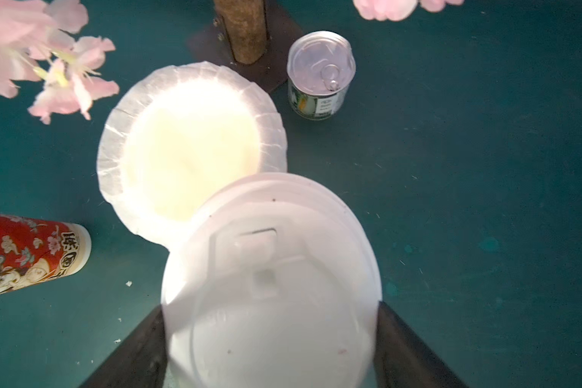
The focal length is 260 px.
To center the gripper's aim on the tree trunk at (239, 9), which vertical direction in the camera picture? up
Estimate how much forward motion is left before the fingertips draw level with the tree trunk at (239, 9). I need it in centimeters. 25.6 centimeters
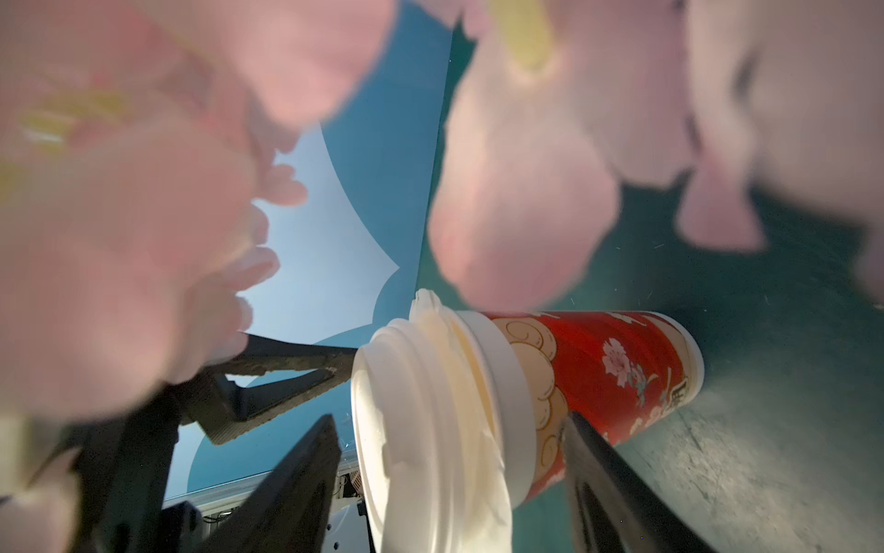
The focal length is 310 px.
To center the gripper's aim on the leak-proof paper at (462, 354), which vertical direction in the camera picture? up
Estimate how much forward motion is left before the fingertips draw level with the leak-proof paper at (462, 354). I need it in centimeters. 2.4 centimeters
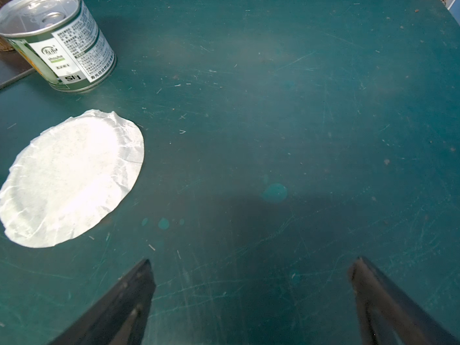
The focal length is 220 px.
To center the gripper's aim on the tin can at (56, 36), which vertical direction in the camera picture? up
Estimate how much forward motion is left before the fingertips draw level with the tin can at (56, 36). I need it in centimeters. 15.8 centimeters
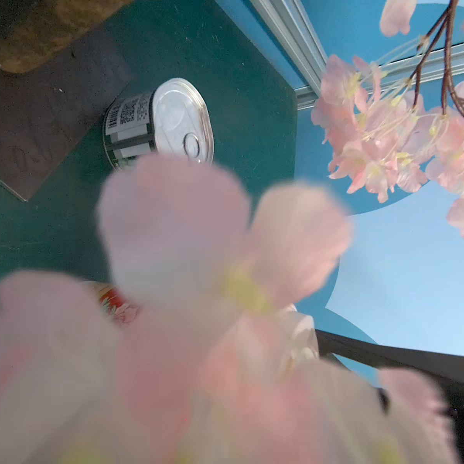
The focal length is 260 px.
To center the gripper's aim on the pull-tab can at (157, 120), which vertical direction in the camera picture? up
Estimate how much forward motion is left before the fingertips draw level with the pull-tab can at (157, 120). I need it in centimeters. 13.5 centimeters
